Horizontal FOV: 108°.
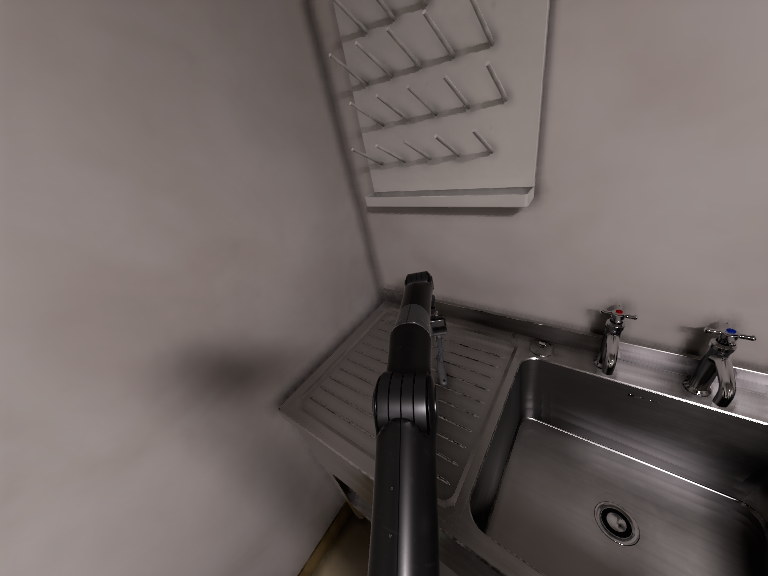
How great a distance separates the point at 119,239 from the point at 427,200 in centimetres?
70.6

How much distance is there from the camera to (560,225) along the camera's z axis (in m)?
0.699

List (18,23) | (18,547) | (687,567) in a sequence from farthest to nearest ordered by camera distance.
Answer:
(687,567)
(18,547)
(18,23)

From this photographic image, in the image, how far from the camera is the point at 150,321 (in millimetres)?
605

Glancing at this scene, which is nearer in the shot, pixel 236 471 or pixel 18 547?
pixel 18 547

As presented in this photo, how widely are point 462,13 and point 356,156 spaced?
1.513 ft

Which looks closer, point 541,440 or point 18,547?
point 18,547

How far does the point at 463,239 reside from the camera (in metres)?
0.878

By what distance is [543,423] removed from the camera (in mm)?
948

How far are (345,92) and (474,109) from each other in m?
0.411

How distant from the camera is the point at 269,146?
74.6 cm

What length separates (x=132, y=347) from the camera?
588mm

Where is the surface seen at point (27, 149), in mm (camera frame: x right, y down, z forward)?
(-564, -219, 440)

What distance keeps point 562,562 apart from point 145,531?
1007mm

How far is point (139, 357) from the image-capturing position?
0.600 meters

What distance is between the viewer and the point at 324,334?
103.0 centimetres

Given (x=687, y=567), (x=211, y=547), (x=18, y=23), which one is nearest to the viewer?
(x=18, y=23)

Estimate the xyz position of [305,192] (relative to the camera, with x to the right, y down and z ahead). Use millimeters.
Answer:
(-243, -295, 860)

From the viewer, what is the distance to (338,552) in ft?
4.125

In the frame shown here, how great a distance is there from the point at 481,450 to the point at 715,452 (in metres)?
0.575

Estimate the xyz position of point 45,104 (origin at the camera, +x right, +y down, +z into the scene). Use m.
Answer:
(-0.543, -0.294, 0.446)

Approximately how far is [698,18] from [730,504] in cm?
106.6
